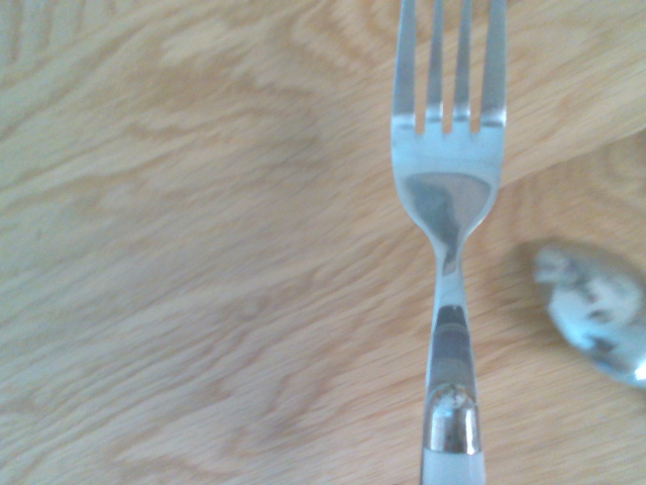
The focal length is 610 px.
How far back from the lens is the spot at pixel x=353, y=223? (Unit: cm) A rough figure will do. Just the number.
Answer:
19
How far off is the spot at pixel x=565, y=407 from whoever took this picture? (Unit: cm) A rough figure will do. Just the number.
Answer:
19
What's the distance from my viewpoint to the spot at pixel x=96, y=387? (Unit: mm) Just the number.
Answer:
202
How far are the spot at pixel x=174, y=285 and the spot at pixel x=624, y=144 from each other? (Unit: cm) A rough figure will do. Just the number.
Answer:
15
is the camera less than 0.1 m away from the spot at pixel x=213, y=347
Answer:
no
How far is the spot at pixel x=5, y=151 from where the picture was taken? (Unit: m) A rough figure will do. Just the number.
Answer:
0.21
